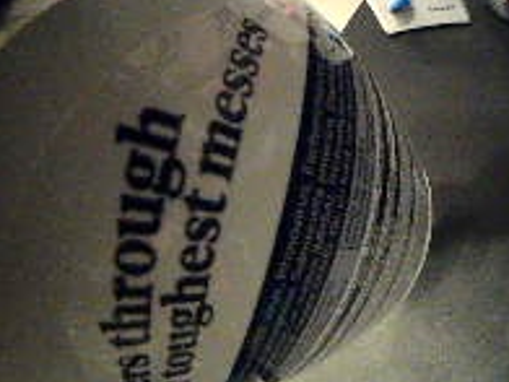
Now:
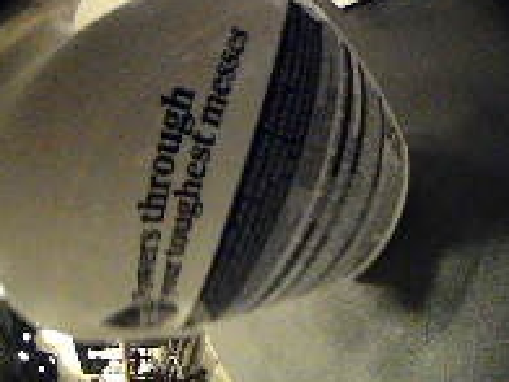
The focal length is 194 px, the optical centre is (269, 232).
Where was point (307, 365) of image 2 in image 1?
[364, 352]
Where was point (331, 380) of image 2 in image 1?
[385, 363]
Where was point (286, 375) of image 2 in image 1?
[342, 363]
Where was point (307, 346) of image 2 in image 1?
[365, 336]
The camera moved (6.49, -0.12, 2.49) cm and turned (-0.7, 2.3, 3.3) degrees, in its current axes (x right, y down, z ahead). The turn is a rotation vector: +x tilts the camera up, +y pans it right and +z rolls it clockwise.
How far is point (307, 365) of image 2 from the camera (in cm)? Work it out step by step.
Match in image 1: (364, 352)
Lens distortion: too large to triangulate
Estimated depth ≈ 15.0 cm
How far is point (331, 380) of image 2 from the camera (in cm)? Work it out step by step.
Match in image 1: (385, 363)
Lens distortion: too large to triangulate
Estimated depth ≈ 13.1 cm
